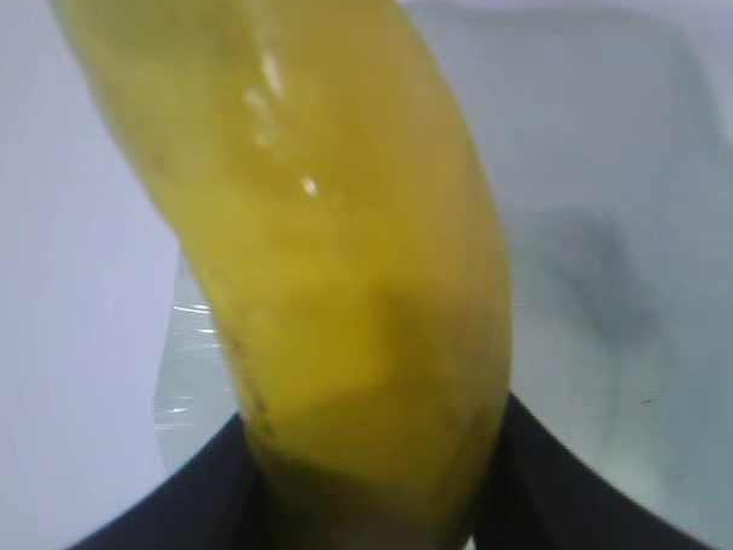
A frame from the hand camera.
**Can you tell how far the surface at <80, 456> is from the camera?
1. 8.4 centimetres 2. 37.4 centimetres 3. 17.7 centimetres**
2

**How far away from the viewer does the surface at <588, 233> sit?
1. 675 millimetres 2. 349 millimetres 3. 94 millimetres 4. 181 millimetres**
4

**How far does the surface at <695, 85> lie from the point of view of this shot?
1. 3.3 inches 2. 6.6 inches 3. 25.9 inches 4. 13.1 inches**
2

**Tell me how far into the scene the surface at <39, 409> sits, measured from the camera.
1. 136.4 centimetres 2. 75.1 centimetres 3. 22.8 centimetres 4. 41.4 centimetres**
4

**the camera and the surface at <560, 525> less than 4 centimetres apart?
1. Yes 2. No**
2

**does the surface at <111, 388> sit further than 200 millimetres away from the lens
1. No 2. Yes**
2

